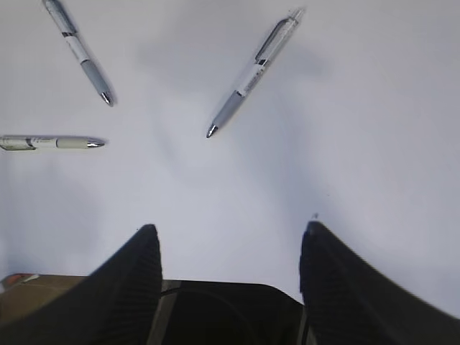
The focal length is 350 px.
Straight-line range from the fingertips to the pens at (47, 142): 347mm.
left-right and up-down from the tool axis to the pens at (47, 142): Left by 198mm; down by 75mm.
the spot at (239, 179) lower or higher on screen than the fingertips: Higher.
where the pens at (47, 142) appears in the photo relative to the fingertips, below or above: Above.
